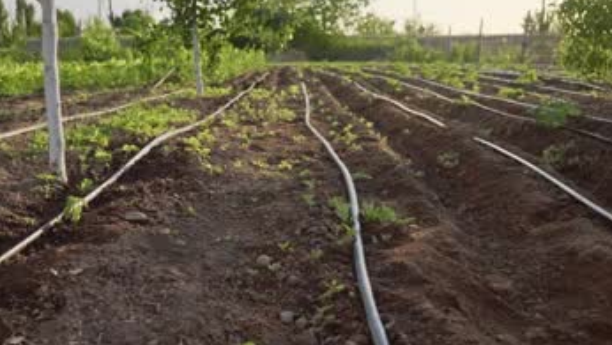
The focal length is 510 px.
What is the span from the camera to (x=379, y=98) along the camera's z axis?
12.9 meters

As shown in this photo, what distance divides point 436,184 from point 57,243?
15.2 feet

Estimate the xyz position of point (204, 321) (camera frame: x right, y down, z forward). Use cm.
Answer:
(-63, 91, 299)

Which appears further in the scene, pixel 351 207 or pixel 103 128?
pixel 103 128

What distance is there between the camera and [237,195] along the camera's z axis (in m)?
5.52

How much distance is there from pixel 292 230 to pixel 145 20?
1042 cm

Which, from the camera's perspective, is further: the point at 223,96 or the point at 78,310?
the point at 223,96

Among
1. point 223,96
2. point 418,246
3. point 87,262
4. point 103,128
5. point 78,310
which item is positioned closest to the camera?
point 78,310

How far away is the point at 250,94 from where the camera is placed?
46.3 ft

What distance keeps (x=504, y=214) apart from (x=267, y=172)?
2.67 metres

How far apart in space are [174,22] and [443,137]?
7.81 m

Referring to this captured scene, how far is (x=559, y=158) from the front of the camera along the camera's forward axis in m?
7.14

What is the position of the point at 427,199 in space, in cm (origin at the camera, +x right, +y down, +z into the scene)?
(122, 29, 556)

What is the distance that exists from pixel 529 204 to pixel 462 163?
1.75 meters

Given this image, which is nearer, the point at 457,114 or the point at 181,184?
the point at 181,184

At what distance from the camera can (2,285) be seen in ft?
9.48

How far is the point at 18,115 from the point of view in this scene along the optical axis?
8.57 metres

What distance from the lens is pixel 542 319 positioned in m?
3.50

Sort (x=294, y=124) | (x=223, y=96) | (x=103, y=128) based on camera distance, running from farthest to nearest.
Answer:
(x=223, y=96)
(x=294, y=124)
(x=103, y=128)

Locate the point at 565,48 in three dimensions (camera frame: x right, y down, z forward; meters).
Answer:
(4.90, -2.35, 11.04)

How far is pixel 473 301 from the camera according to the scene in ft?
11.5

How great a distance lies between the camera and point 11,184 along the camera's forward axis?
15.8 ft

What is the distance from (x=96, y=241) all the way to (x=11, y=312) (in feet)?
3.55
